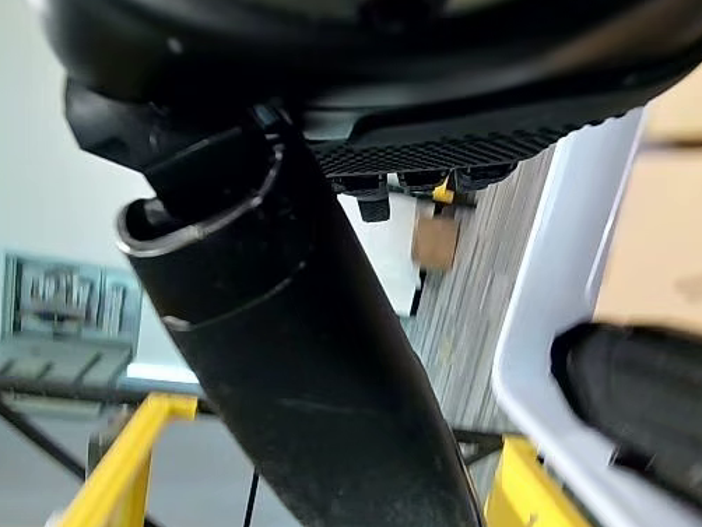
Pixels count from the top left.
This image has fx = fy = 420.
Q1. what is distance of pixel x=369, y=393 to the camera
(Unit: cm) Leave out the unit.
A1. 6.6

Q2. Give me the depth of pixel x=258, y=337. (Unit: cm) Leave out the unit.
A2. 6.2

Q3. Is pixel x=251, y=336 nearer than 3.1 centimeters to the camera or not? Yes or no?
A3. No.

